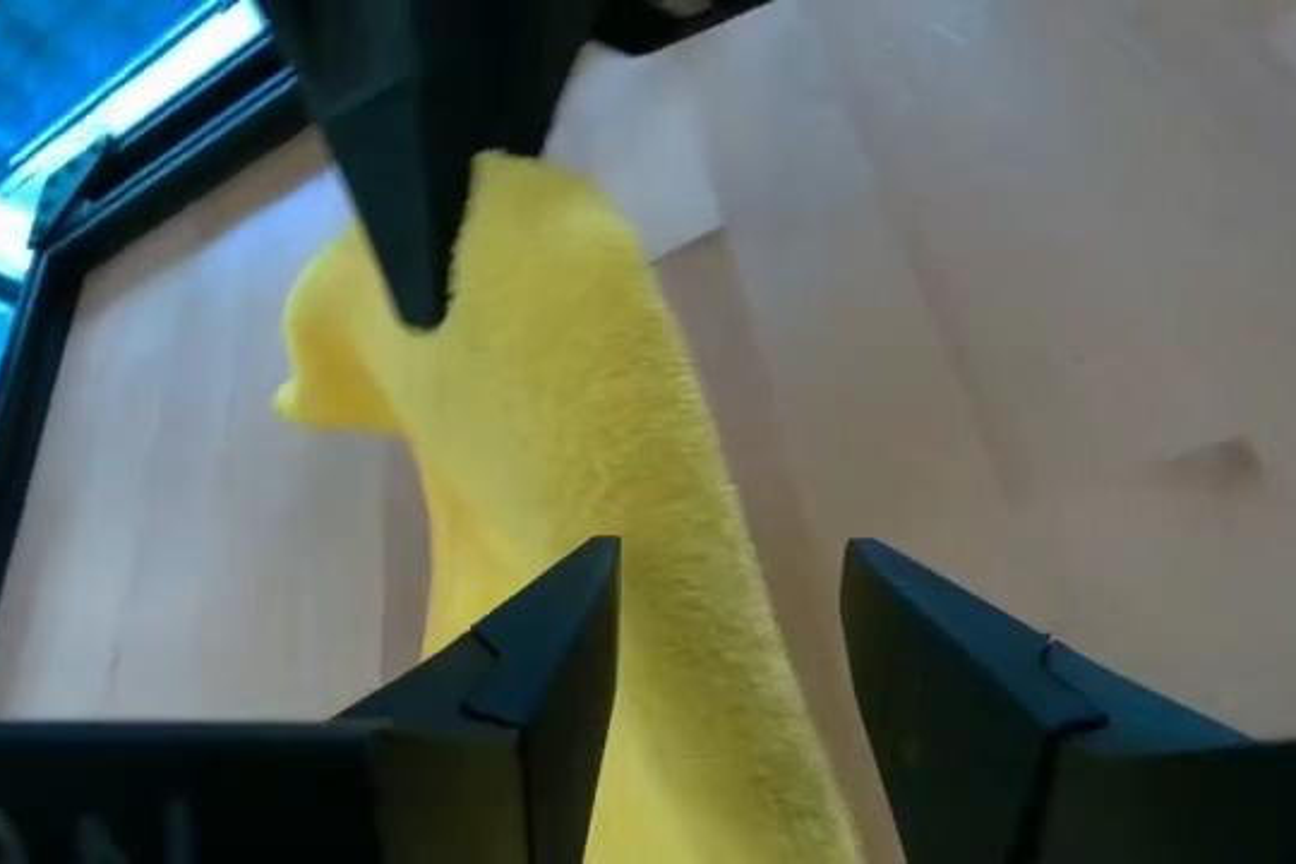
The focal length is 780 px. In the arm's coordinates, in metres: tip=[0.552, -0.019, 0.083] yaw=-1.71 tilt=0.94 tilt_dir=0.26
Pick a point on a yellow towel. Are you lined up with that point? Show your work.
Yellow towel: pixel (702, 783)
Going straight down, the gripper lands at: (891, 677)
Offset right in the image ~ -0.011 m
Offset up in the image ~ -0.027 m
Image right, in the arm's axes = (cos(yaw), sin(yaw)) = (cos(-1.71), sin(-1.71)) = (-0.139, -0.990)
Image up, in the arm's axes = (-sin(yaw), cos(yaw)) = (0.990, -0.139)
Move = offset right * image right + offset up * image up = -0.011 * (-0.139, -0.990) + (-0.027) * (0.990, -0.139) = (-0.025, 0.015) m
Goal = tip + move = (0.552, -0.019) + (-0.025, 0.015) = (0.527, -0.004) m
Length of the move = sqrt((-0.025)**2 + 0.015**2) = 0.029 m
Lined up (within 0.02 m)? 0.029 >= 0.02, so no
